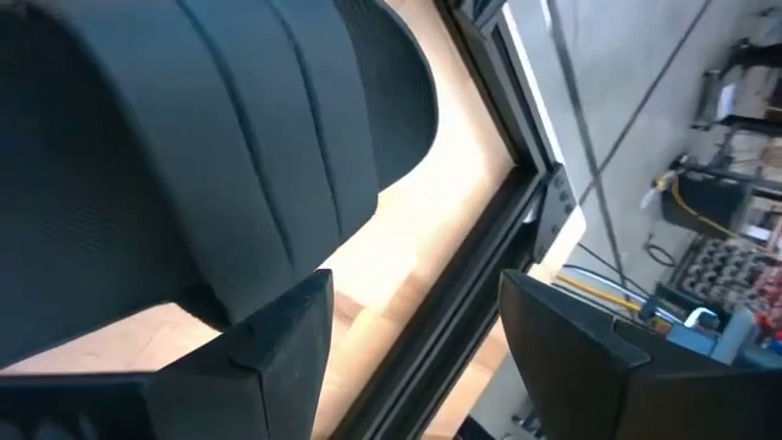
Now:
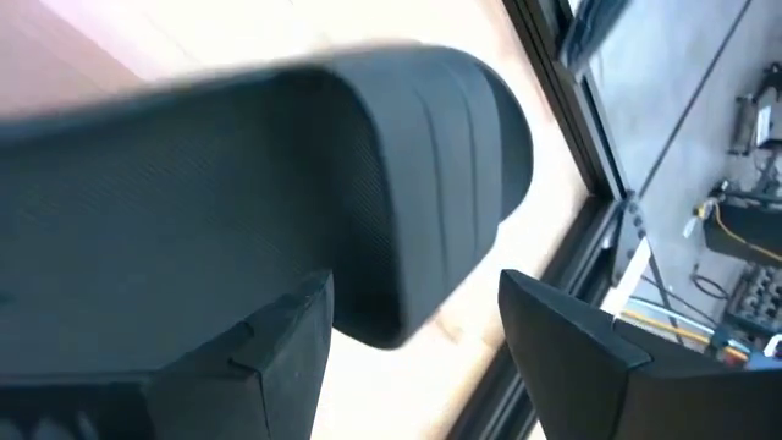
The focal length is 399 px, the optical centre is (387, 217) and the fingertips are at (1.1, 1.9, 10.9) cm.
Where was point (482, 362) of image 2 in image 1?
[384, 341]
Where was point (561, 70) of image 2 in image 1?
[464, 21]
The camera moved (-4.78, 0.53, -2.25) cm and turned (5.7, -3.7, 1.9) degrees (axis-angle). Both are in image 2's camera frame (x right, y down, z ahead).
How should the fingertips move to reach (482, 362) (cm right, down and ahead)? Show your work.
Same point in image 1: (384, 341)
Lens distortion: small
Without the rotation = (384, 341) rotated by (-5.7, 3.7, -1.9) degrees = (415, 386)
Parallax in x = 415 - 482 = -67 px
Pixels from centre = 415 - 387 = 28 px
Depth = (focal length × move right - pixels from centre × move ahead) / parallax = (399 × (-4.78) - 28 × (-2.25)) / (-67) = (-1907.22 - (-63)) / (-67) = -1844.22 / (-67) = 27.5 cm
Right of the camera = (x - centre x) × depth / focal length = (482 - 387) × 27.5 / 399 = 6.5 cm
Down from the camera = (y - centre y) × depth / focal length = (362 - 217) × 27.5 / 399 = 10.0 cm
From the fingertips = (right, down, depth) - fingertips = (6.5, 10.0, 27.5) - (1.1, 1.9, 10.9) = (5.4, 8.1, 16.6) cm
Would the fingertips close on that exact spot? no
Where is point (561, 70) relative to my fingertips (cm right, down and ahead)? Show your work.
Same point in image 1: (464, 21)
Lens distortion: small
Without the rotation = (464, 21) rotated by (-5.7, 3.7, -1.9) degrees = (481, 63)
Parallax in x = 481 - 561 = -80 px
Pixels from centre = 481 - 387 = 94 px
Depth = (focal length × move right - pixels from centre × move ahead) / parallax = (399 × (-4.78) - 94 × (-2.25)) / (-80) = (-1907.22 - (-211.5)) / (-80) = -1695.72 / (-80) = 21.2 cm
Right of the camera ≈ 9.4 cm
Down from the camera ≈ -7.9 cm
From the fingertips = (right, down, depth) - fingertips = (9.4, -7.9, 21.2) - (1.1, 1.9, 10.9) = (8.3, -9.8, 10.3) cm
Would the fingertips close on that exact spot? no
